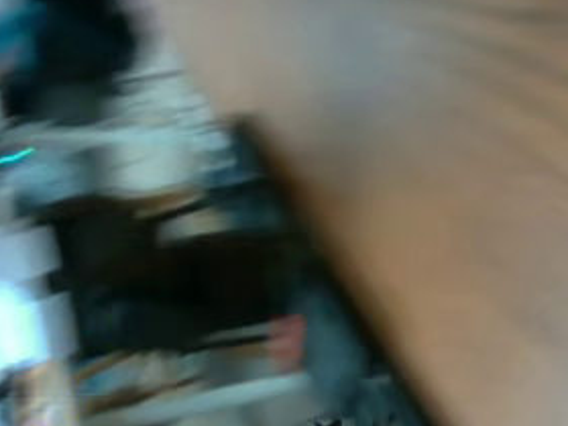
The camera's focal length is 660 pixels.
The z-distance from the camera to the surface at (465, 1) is 12.1 inches.
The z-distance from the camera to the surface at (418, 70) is 13.4 inches.
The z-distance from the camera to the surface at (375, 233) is 15.2 inches.
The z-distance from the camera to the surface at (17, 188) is 112.7 inches.
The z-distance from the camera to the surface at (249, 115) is 20.9 inches.
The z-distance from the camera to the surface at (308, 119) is 17.6 inches.
